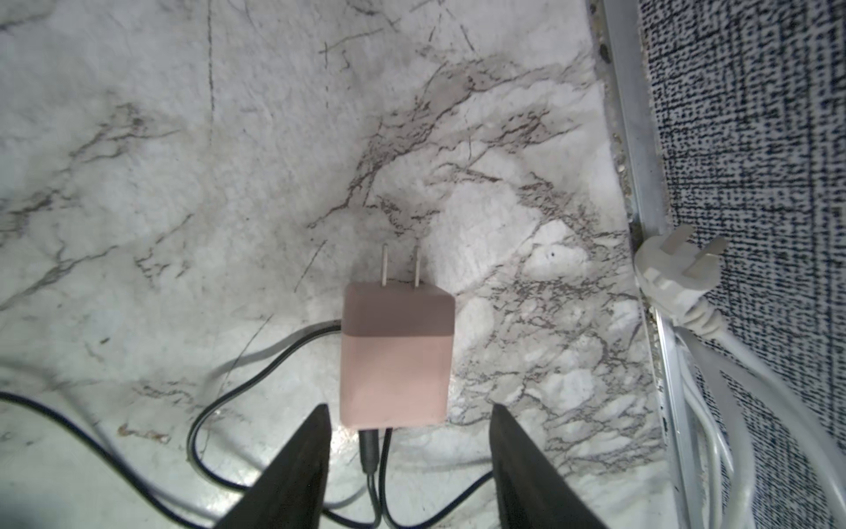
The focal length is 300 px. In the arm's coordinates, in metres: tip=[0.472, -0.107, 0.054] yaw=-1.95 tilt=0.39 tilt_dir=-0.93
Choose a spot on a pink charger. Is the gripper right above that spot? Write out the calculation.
Pink charger: pixel (395, 357)
Where the gripper would land: (407, 402)
Offset right in the image ~ -0.004 m
Offset up in the image ~ 0.017 m
Image right, in the arm's axes = (cos(yaw), sin(yaw)) = (cos(-1.95), sin(-1.95)) = (-0.370, -0.929)
Image up, in the arm's axes = (-sin(yaw), cos(yaw)) = (0.929, -0.370)
Move = offset right * image right + offset up * image up = -0.004 * (-0.370, -0.929) + 0.017 * (0.929, -0.370) = (0.017, -0.003) m
Target = tip + move = (0.472, -0.107) + (0.017, -0.003) = (0.489, -0.110) m
Length of the move = sqrt(0.017**2 + (-0.003)**2) = 0.017 m
Lined up (within 0.02 m)? 0.017 < 0.02, so yes
